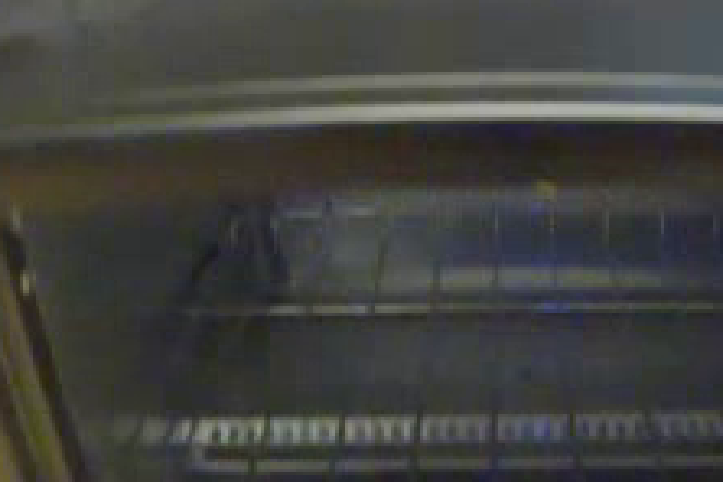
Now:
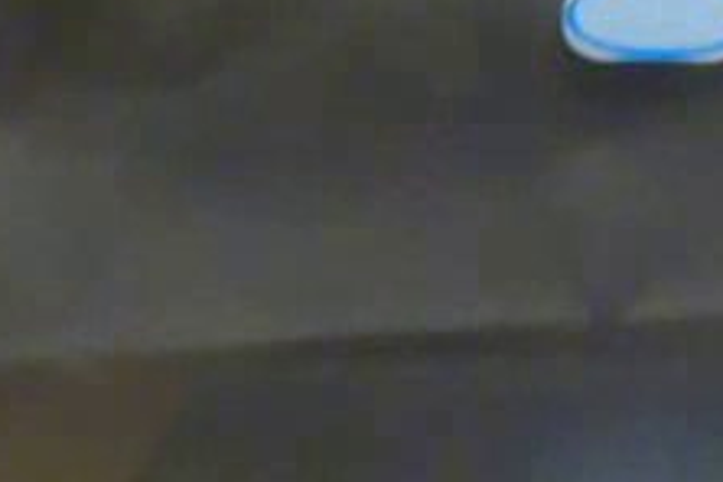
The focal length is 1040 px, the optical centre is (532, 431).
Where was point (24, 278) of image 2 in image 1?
out of view
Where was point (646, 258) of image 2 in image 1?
out of view
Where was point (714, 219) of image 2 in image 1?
out of view
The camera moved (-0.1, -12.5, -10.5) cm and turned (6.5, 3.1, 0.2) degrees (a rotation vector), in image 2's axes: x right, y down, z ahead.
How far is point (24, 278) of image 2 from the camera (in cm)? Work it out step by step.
Same point in image 1: out of view, so can't triangulate
Depth by eye ≈ 57.8 cm
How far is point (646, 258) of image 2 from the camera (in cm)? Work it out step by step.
Same point in image 1: out of view, so can't triangulate
Depth by eye ≈ 62.7 cm
